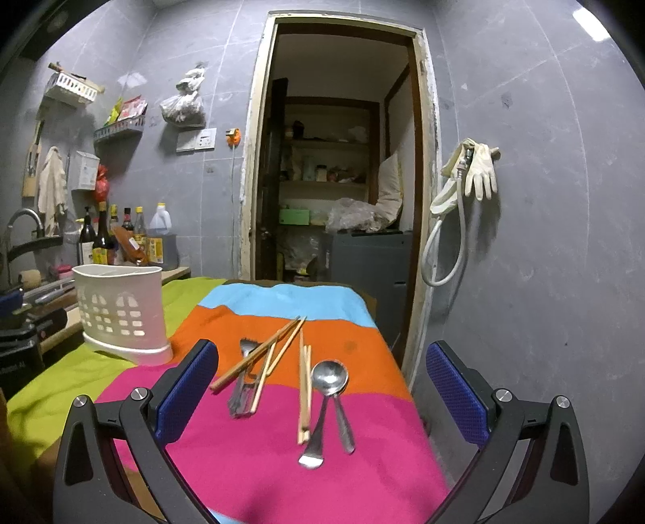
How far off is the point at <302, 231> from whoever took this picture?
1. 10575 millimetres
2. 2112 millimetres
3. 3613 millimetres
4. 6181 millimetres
2. 2112 millimetres
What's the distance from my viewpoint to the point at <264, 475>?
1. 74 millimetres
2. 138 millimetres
2. 138 millimetres
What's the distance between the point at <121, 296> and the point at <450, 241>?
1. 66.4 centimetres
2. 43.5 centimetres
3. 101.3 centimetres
3. 101.3 centimetres
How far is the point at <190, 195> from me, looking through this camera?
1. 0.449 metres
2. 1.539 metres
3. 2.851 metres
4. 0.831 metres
4. 0.831 metres
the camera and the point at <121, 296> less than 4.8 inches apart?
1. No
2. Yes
1. No
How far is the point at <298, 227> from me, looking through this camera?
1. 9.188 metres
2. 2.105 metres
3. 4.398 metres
2. 2.105 metres
